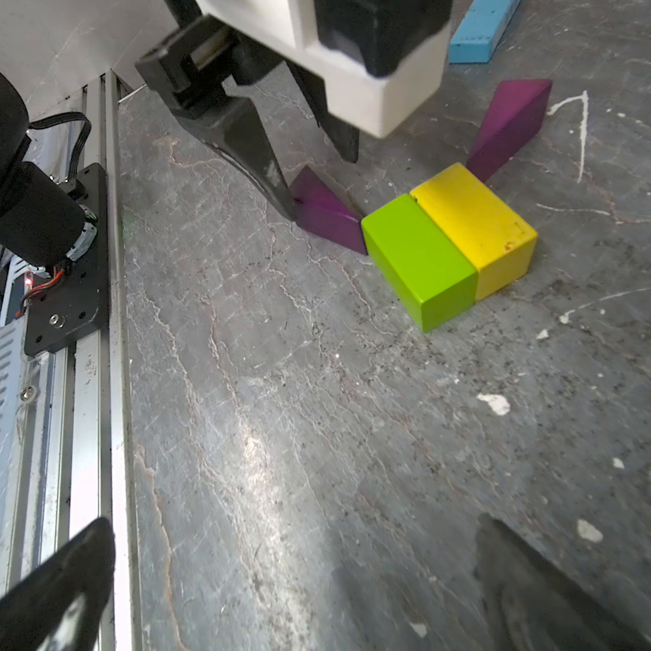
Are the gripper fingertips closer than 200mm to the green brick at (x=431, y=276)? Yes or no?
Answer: Yes.
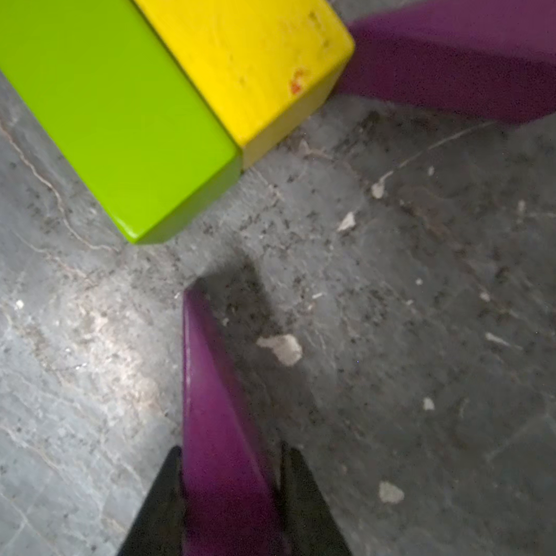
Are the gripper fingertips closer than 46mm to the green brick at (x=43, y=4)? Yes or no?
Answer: No.
